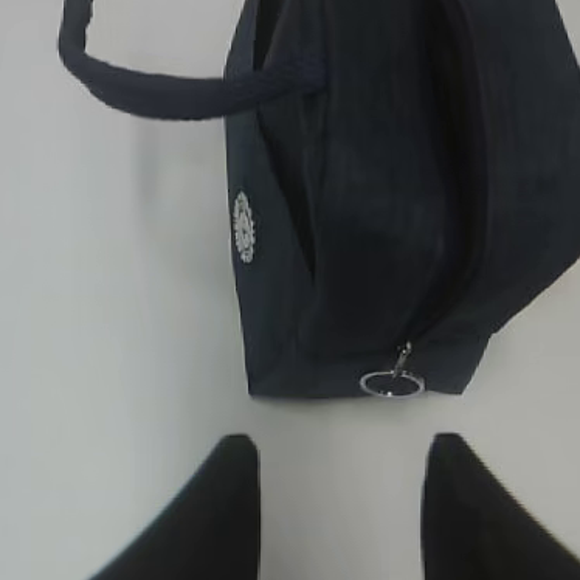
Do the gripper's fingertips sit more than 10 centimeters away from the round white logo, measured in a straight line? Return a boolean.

True

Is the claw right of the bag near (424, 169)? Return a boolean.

False

